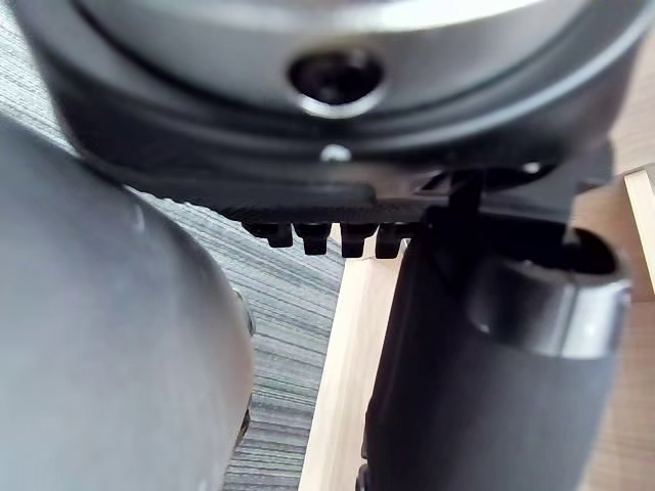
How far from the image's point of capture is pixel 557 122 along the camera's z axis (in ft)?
0.167

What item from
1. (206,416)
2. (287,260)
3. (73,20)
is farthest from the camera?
(287,260)

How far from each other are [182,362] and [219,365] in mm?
11

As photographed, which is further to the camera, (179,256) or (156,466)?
(179,256)

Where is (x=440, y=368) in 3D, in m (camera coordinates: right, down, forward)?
(0.016, 0.017, 0.051)

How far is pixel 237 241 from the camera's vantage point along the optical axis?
0.485 meters

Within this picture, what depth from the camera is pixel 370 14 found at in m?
0.041

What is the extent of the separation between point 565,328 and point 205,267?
0.084 m

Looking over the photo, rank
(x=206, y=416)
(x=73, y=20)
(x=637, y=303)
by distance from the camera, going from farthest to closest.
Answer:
(x=637, y=303), (x=206, y=416), (x=73, y=20)

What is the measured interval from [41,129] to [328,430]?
1.808ft

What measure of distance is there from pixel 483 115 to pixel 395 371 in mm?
47

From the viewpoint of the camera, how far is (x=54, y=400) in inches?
1.82

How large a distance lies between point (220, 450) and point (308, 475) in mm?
472

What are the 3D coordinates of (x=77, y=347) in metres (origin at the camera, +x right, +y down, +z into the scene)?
(-0.044, 0.014, 0.051)

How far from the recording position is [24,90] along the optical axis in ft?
1.177

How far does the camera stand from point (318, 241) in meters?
0.133

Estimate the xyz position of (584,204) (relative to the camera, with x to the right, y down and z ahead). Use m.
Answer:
(0.253, -0.062, 0.316)

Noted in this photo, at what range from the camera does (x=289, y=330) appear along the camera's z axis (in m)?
0.507

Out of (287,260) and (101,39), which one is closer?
(101,39)

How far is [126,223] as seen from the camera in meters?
0.065

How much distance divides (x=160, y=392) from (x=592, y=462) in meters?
0.386

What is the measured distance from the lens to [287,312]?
0.511 m

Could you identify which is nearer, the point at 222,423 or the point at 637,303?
the point at 222,423
